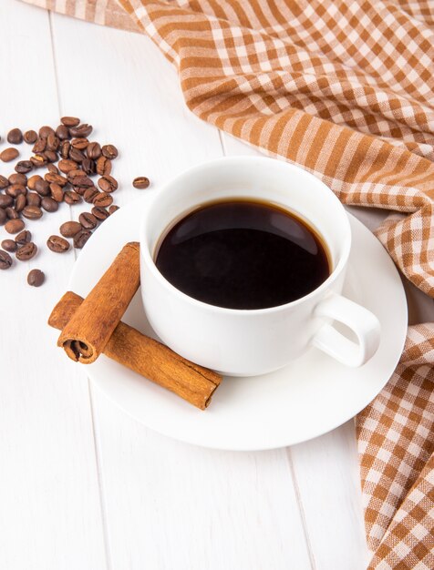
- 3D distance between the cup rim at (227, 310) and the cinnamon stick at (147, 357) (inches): 2.3
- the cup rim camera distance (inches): 17.5
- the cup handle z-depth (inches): 17.6
